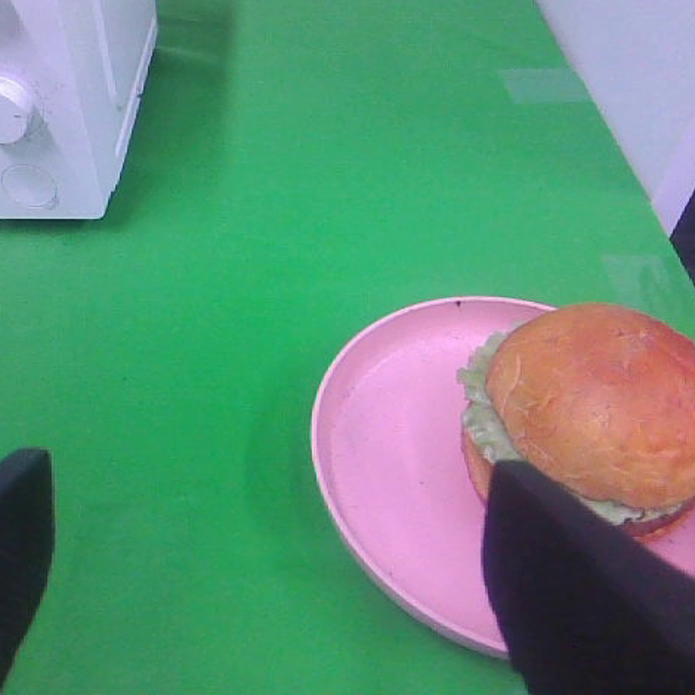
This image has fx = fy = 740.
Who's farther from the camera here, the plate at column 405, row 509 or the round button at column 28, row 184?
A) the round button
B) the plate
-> A) the round button
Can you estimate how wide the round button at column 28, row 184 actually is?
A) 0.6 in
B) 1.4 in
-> B) 1.4 in
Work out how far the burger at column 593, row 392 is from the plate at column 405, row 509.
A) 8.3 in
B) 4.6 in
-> B) 4.6 in
